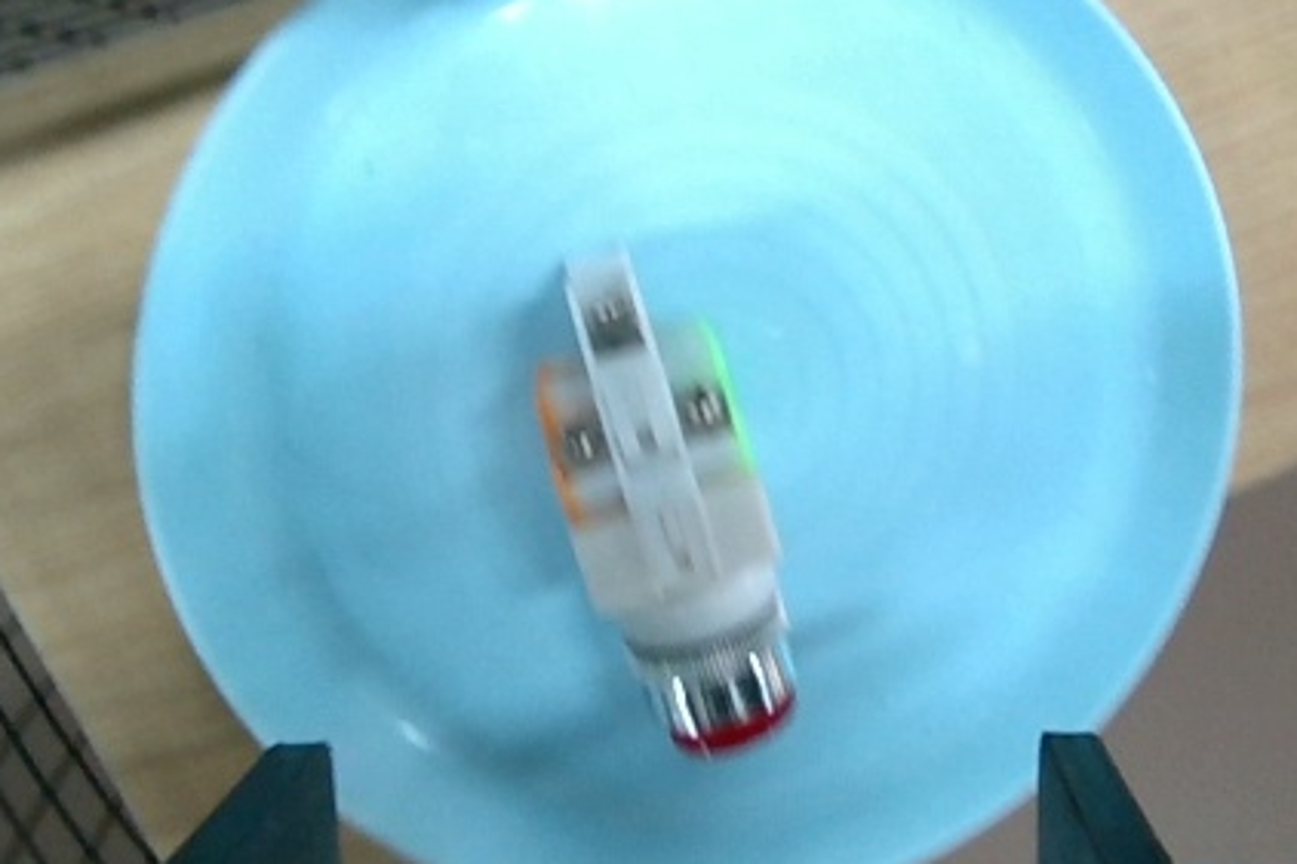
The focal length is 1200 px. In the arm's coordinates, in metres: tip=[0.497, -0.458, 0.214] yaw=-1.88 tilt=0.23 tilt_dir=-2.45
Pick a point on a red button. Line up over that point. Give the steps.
Red button: pixel (671, 521)
Where the gripper would land: (665, 649)
Offset right in the picture ≈ 0.003 m
Offset up in the picture ≈ 0.021 m
Picture right, in the arm's axes = (cos(yaw), sin(yaw)) = (cos(-1.88), sin(-1.88)) = (-0.304, -0.953)
Picture up, in the arm's axes = (-sin(yaw), cos(yaw)) = (0.953, -0.304)
Move = offset right · picture right + offset up · picture up = 0.003 · (-0.304, -0.953) + 0.021 · (0.953, -0.304) = (0.019, -0.009) m
New position = tip + move = (0.497, -0.458) + (0.019, -0.009) = (0.516, -0.467) m
Distance to move = √(0.019² + (-0.009)²) = 0.021 m
Lined up before moving (within 0.02 m)? 0.021 ≥ 0.02, so no
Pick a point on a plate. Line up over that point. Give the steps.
Plate: pixel (975, 152)
Where the gripper would land: (665, 649)
Offset right in the picture ≈ 0.063 m
Offset up in the picture ≈ 0.078 m
Picture right, in the arm's axes = (cos(yaw), sin(yaw)) = (cos(-1.88), sin(-1.88)) = (-0.304, -0.953)
Picture up, in the arm's axes = (-sin(yaw), cos(yaw)) = (0.953, -0.304)
Move = offset right · picture right + offset up · picture up = 0.063 · (-0.304, -0.953) + 0.078 · (0.953, -0.304) = (0.055, -0.084) m
New position = tip + move = (0.497, -0.458) + (0.055, -0.084) = (0.552, -0.542) m
Distance to move = √(0.055² + (-0.084)²) = 0.100 m
Lined up before moving (within 0.02 m)? 0.100 ≥ 0.02, so no
